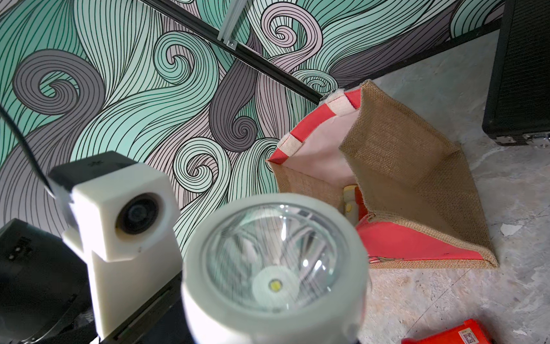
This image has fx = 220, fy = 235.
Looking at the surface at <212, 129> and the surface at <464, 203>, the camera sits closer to the surface at <464, 203>.
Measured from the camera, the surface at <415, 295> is 35.3 cm away.
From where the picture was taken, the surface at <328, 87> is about 77.9 cm away.
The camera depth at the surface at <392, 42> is 52.1 cm.
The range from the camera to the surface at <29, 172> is 49.3 cm.
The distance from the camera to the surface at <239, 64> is 71.3 cm.
